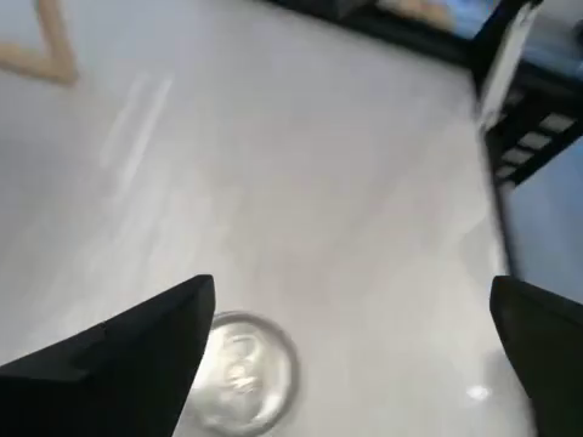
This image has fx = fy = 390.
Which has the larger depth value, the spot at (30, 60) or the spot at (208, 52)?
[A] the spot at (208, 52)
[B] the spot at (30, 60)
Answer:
A
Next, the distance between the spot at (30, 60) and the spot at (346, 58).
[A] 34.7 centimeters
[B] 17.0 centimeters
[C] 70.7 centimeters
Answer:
A
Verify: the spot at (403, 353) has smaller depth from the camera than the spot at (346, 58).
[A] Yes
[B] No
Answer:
A
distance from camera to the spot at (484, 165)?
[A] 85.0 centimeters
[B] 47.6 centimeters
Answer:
B
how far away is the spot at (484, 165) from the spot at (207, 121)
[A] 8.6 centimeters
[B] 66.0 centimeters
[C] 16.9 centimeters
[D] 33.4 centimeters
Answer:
D
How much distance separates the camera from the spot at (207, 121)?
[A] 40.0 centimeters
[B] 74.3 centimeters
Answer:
A
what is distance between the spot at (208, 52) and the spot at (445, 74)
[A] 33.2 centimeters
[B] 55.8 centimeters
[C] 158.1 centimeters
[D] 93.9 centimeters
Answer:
A
